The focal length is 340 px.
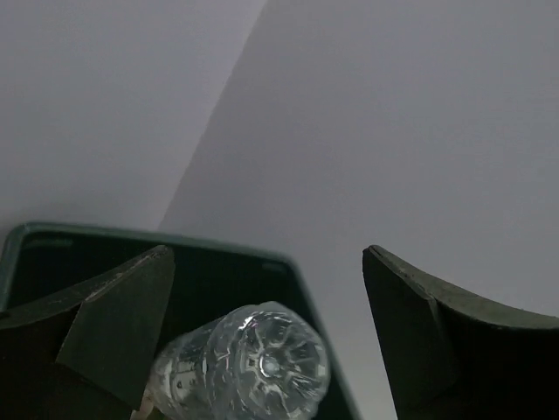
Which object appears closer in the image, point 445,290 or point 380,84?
point 445,290

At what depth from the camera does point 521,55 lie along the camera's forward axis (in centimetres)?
36.0

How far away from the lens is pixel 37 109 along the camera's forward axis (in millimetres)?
258

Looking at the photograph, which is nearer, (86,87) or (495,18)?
(86,87)

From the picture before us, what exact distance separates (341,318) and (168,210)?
36.7 centimetres

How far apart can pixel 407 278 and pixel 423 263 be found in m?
0.422

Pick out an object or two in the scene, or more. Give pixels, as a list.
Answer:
- clear crinkly plastic bottle (249,364)

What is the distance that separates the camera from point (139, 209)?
0.532 metres

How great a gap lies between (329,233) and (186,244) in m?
0.229

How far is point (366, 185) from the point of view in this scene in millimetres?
477

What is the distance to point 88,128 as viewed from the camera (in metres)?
0.317

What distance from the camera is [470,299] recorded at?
0.086 meters

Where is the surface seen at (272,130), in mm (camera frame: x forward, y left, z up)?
(496, 14, 122)

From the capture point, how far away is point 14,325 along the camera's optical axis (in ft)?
0.222

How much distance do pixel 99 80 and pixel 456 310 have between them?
0.319m

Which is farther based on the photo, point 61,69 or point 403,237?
point 403,237

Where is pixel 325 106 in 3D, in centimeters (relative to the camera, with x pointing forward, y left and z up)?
(45.2, -5.7, 14.4)

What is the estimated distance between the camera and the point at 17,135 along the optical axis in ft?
0.848
